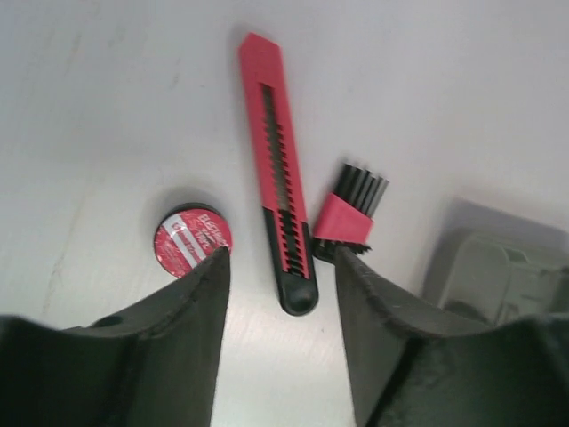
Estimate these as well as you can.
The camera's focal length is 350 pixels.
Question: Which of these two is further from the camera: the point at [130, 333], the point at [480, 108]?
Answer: point at [480, 108]

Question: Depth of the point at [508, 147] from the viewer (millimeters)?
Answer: 237

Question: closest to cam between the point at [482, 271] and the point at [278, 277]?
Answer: point at [278, 277]

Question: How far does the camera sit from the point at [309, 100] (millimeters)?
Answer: 201

